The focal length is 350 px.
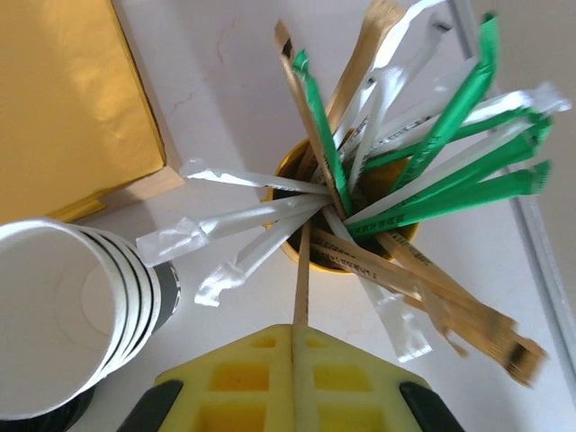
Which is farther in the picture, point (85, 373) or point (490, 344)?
point (85, 373)

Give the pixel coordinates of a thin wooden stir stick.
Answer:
(301, 269)

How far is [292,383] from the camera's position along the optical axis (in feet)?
0.207

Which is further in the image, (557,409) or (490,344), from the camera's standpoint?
(557,409)

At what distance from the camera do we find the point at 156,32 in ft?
1.165

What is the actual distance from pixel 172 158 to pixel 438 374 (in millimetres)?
304

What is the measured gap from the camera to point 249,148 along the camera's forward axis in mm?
339

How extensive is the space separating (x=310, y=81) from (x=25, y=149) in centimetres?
25.8

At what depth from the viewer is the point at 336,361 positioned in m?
0.072

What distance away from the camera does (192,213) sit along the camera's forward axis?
0.329 metres

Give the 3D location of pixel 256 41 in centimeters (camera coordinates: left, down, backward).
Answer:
(3.1, -17.9, -36.1)

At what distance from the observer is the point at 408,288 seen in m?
0.144

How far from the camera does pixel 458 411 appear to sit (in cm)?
31.2

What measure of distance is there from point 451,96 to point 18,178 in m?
0.311

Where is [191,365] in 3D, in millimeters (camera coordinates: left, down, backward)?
(19, 29, -69)

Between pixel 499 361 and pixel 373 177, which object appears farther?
pixel 373 177

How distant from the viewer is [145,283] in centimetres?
20.0

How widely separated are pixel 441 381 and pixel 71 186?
0.355m
